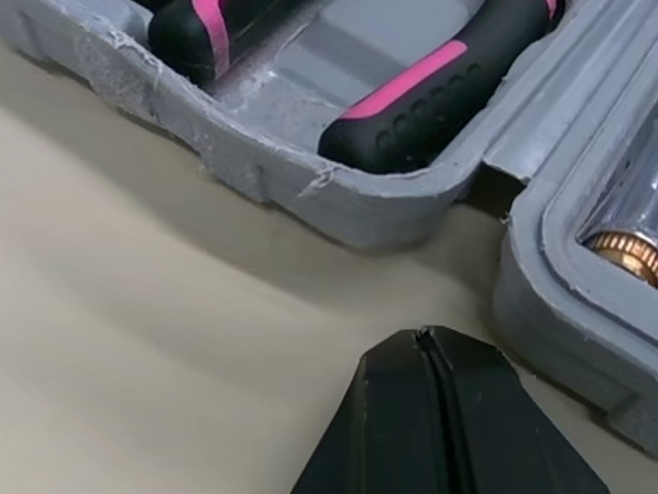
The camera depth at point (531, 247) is 8.6 cm.
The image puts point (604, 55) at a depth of 11.2 cm.
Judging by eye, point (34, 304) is 9.7 cm from the camera.
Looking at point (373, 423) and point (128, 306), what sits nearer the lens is point (373, 423).
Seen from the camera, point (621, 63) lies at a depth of 11.0 cm.
